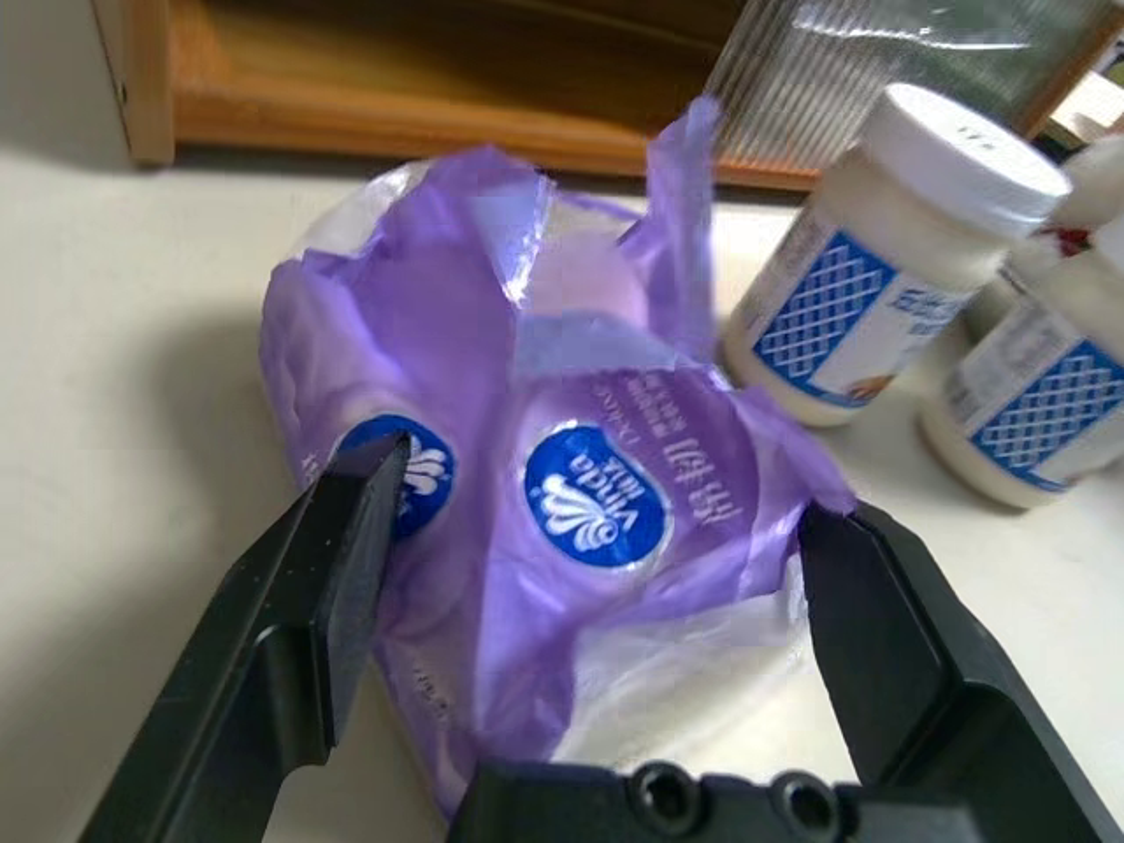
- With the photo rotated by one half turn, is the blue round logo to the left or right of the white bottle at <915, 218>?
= right
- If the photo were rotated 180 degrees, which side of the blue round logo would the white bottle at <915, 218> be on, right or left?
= left
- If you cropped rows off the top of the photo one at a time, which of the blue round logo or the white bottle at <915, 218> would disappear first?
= the white bottle
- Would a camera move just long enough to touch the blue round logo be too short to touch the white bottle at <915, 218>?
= yes
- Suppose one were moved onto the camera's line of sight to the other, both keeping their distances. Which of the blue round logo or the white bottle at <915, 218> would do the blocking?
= the blue round logo
